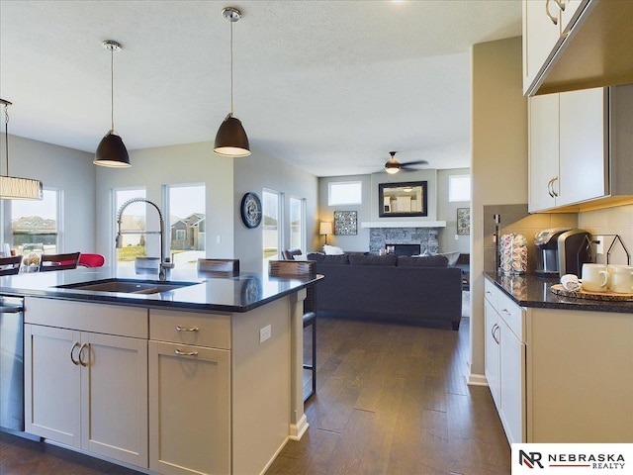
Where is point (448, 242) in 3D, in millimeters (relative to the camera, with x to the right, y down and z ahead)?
(3215, 132, 8383)

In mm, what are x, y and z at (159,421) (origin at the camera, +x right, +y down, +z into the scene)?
(-744, 871, 1635)

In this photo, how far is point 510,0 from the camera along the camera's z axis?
7.36 feet

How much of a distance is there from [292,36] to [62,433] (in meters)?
2.96

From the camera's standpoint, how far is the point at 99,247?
632 cm

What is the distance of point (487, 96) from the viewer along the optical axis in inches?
109

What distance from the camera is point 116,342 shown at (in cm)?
169

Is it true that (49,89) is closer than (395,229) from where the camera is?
Yes

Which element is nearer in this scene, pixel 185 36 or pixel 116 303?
pixel 116 303

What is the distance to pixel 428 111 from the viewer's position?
168 inches

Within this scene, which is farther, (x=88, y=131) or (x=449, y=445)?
(x=88, y=131)

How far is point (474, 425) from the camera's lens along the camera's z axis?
219cm

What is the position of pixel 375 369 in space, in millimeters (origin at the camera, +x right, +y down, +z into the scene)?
(529, 1187, 3096)

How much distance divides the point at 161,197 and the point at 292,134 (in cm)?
261

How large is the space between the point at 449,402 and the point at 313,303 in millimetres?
1239

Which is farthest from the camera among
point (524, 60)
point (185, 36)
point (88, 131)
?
point (88, 131)

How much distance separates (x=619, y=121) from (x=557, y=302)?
85cm

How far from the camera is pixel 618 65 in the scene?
1178 millimetres

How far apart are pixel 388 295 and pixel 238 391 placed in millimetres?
3280

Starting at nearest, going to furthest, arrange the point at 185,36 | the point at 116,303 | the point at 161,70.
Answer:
the point at 116,303
the point at 185,36
the point at 161,70

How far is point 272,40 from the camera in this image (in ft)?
8.82

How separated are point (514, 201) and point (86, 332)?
3.01 meters

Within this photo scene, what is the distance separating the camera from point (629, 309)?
142 centimetres
